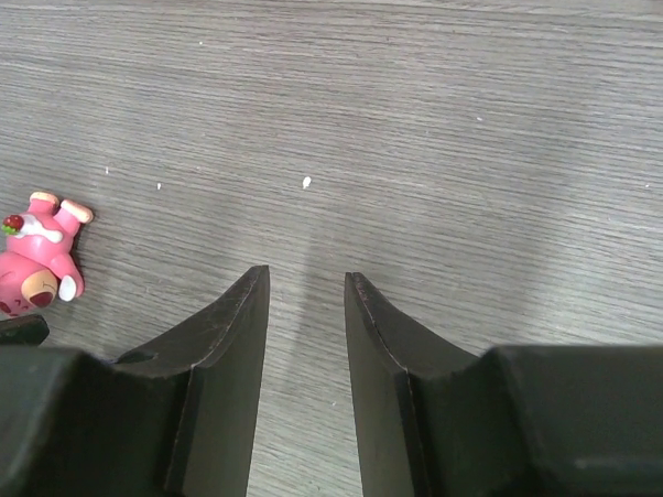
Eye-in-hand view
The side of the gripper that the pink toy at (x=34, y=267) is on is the left.
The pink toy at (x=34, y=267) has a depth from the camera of 213 millimetres.
